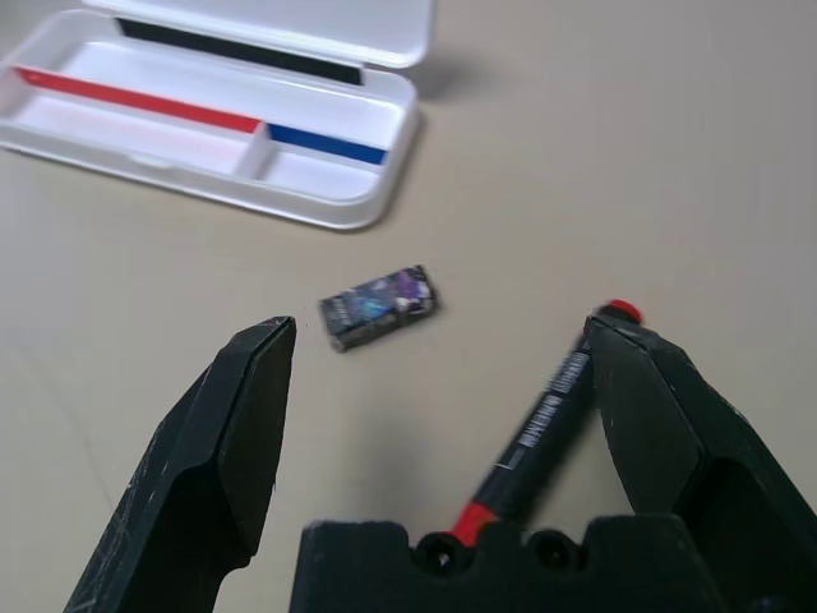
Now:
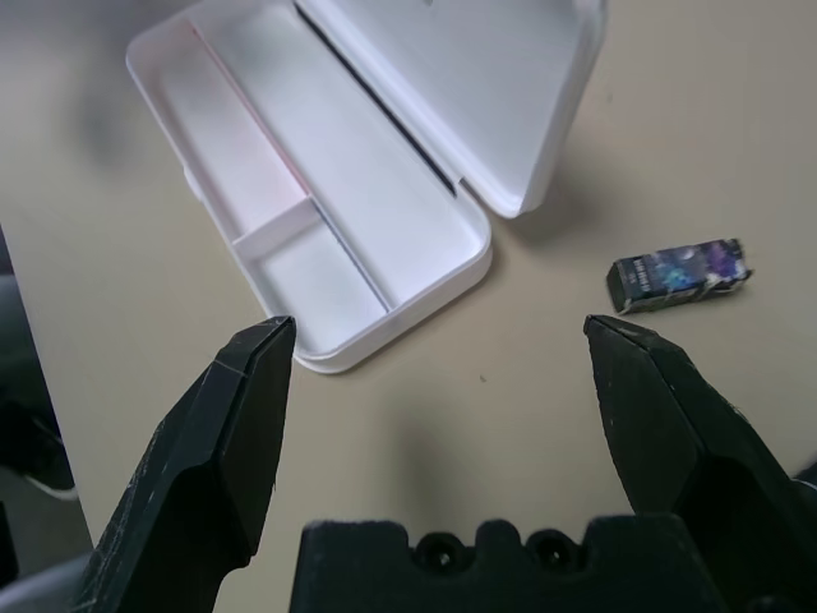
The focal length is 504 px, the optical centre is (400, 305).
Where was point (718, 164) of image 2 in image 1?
[404, 206]
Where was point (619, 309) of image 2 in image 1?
[330, 346]
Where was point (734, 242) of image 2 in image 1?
[415, 268]
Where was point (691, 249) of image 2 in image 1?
[379, 280]
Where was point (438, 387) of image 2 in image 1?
hidden
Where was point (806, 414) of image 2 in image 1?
[496, 404]
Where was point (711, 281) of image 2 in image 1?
[402, 305]
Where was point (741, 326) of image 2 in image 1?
[437, 339]
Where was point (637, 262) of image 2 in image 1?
[335, 300]
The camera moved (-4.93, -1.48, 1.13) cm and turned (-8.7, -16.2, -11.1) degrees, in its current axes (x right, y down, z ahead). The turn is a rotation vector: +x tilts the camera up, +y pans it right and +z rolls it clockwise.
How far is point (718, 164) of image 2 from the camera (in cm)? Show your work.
Match in image 1: (404, 206)
Lens distortion: small
Corrected for the turn = (404, 206) rotated by (8.7, 16.2, 11.1) degrees = (583, 134)
Shift in x = 583 - 718 = -135 px
Pixels from centre = 583 - 400 = 183 px
Depth = (focal length * move right - pixels from centre * move ahead) / shift = (504 * (-4.93) - 183 * 1.13) / (-135) = (-2484.72 - 206.79) / (-135) = -2691.51 / (-135) = 19.9 cm
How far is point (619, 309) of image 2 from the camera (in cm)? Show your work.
Match in image 1: (330, 346)
Lens distortion: small
Corrected for the turn = (330, 346) rotated by (8.7, 16.2, 11.1) degrees = (474, 269)
Shift in x = 474 - 619 = -145 px
Pixels from centre = 474 - 400 = 74 px
Depth = (focal length * move right - pixels from centre * move ahead) / shift = (504 * (-4.93) - 74 * 1.13) / (-145) = (-2484.72 - 83.62) / (-145) = -2568.34 / (-145) = 17.7 cm
